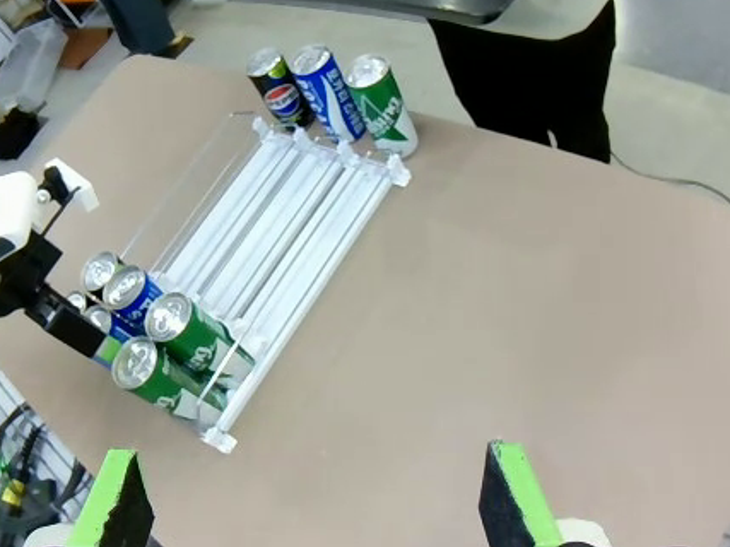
the spot at (623,190) camera depth (centimetres): 62.9
deeper of the spot at (390,139) and the spot at (665,347): spot at (390,139)
lens-to-spot at (592,286) distance (centimetres): 58.8
the spot at (491,423) compared to the spot at (47,19), nearer: spot at (491,423)
viewer distance to the spot at (370,19) (centimetres): 235.6
